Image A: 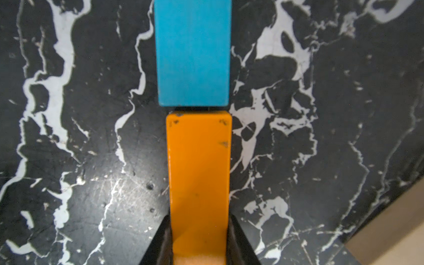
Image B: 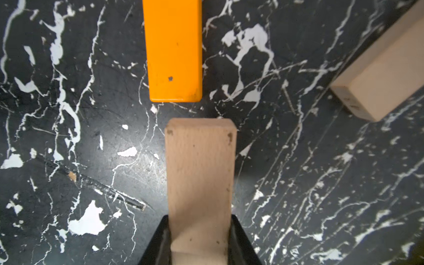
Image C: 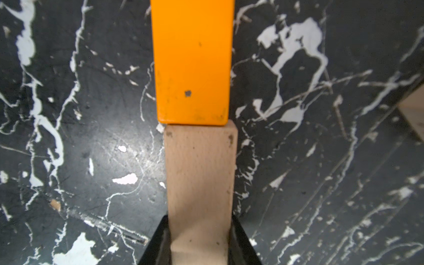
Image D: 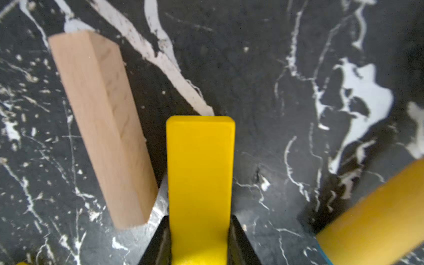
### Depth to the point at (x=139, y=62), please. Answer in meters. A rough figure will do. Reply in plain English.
The point at (x=139, y=62) has a depth from the camera of 0.08 m.

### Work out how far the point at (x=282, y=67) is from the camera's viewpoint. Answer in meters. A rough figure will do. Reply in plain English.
The camera depth at the point at (x=282, y=67) is 0.09 m.

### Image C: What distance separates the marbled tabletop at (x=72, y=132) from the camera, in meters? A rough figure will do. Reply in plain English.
The marbled tabletop at (x=72, y=132) is at a depth of 0.08 m.

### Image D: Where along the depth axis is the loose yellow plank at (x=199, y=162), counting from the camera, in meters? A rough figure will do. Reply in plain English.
The camera depth at the loose yellow plank at (x=199, y=162) is 0.07 m.

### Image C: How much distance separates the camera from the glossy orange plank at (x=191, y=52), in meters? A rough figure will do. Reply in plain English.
The glossy orange plank at (x=191, y=52) appears at a camera distance of 0.06 m.

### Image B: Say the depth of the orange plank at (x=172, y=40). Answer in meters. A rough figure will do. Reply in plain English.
The distance between the lens and the orange plank at (x=172, y=40) is 0.08 m.

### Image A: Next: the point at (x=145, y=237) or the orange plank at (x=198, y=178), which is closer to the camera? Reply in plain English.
Comparing how far the point at (x=145, y=237) and the orange plank at (x=198, y=178) are from the camera, the nearer is the orange plank at (x=198, y=178).

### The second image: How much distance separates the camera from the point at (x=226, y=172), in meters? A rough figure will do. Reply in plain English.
The point at (x=226, y=172) sits 0.07 m from the camera.

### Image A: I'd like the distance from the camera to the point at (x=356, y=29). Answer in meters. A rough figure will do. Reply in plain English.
The distance from the camera to the point at (x=356, y=29) is 0.08 m.

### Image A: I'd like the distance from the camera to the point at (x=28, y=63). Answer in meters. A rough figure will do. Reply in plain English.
Looking through the camera, the point at (x=28, y=63) is about 0.07 m away.

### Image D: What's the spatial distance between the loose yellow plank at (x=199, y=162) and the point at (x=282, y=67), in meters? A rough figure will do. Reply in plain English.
The Euclidean distance from the loose yellow plank at (x=199, y=162) to the point at (x=282, y=67) measures 0.06 m.

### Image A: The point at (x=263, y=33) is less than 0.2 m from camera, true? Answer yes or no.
yes

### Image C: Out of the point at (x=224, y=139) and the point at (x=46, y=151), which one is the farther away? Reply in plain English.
Of the point at (x=224, y=139) and the point at (x=46, y=151), the one with the larger depth is the point at (x=46, y=151).

